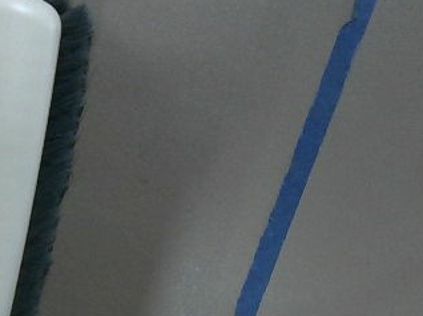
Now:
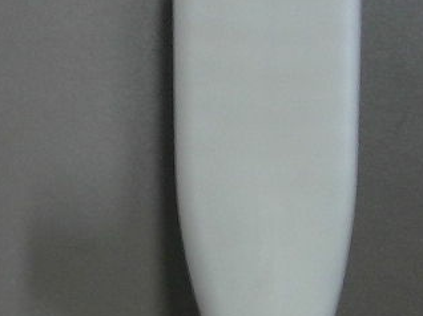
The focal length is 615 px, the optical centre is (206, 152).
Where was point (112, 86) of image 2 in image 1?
out of view
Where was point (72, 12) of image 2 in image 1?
out of view
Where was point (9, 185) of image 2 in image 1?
out of view
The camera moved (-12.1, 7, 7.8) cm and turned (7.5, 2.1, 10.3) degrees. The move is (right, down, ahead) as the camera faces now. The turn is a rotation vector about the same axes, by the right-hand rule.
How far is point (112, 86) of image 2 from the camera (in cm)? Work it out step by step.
In image 1: out of view, so can't triangulate
Estimated depth ~ 19.2 cm
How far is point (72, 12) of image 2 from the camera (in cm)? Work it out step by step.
In image 1: out of view, so can't triangulate
Estimated depth ~ 19.2 cm
